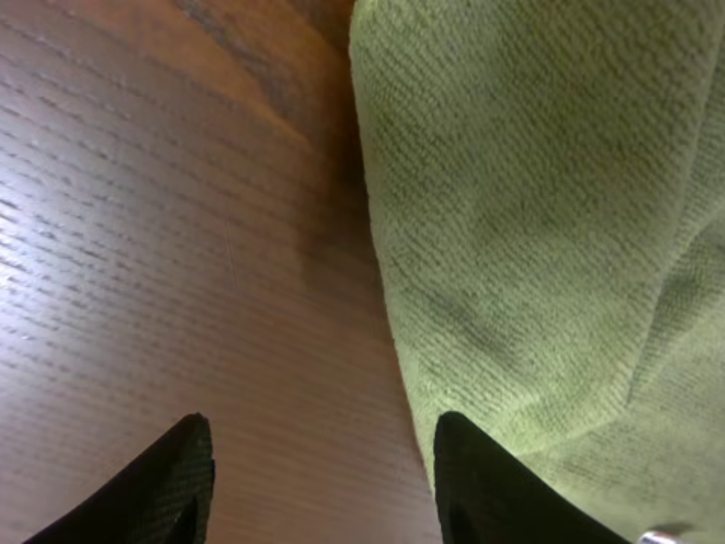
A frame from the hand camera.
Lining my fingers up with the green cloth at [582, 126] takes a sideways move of 0.065 meters to the right.
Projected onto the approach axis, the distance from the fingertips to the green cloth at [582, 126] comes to 0.053 meters.
